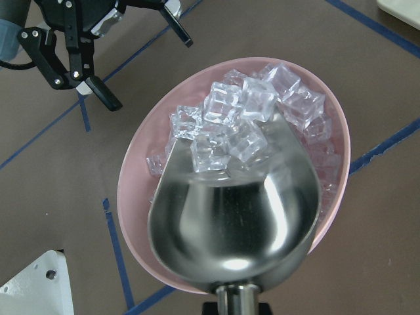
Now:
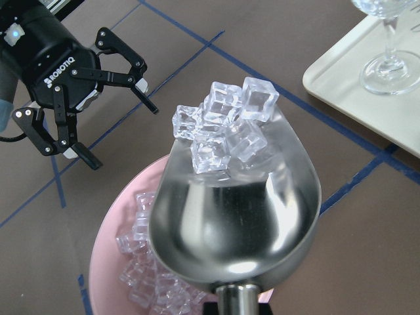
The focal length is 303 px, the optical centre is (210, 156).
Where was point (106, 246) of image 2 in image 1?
[136, 166]
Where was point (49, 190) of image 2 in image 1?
[73, 113]
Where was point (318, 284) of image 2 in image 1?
[374, 225]
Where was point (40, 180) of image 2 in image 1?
[64, 102]
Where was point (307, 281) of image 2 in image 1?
[361, 222]
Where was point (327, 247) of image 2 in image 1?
[389, 187]
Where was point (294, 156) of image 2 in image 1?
moved
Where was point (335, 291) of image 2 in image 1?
[394, 234]
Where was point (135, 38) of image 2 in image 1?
out of view
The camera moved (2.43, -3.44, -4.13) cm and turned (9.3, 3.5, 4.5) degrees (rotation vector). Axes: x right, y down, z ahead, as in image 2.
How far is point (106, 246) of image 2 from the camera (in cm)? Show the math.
Match in image 1: (136, 166)
Lens distortion: small
With the camera's turn undone = (136, 166) rotated by (-9.3, -3.5, -4.5) degrees = (117, 223)
Disparity in y = 223 - 246 = -23 px
Pixels from centre = 223 - 156 = 67 px
Depth = (focal length * move down - pixels from centre * move ahead) / disparity = (303 * (-3.44) - 67 * (-4.13)) / (-23) = (-1042.32 - (-276.71)) / (-23) = -765.61 / (-23) = 33.3 cm
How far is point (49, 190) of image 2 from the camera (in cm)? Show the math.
Match in image 1: (73, 113)
Lens distortion: small
With the camera's turn undone = (73, 113) rotated by (-9.3, -3.5, -4.5) degrees = (50, 174)
Disparity in y = 174 - 190 = -16 px
Pixels from centre = 174 - 156 = 18 px
Depth = (focal length * move down - pixels from centre * move ahead) / disparity = (303 * (-3.44) - 18 * (-4.13)) / (-16) = (-1042.32 - (-74.34)) / (-16) = -967.98 / (-16) = 60.5 cm
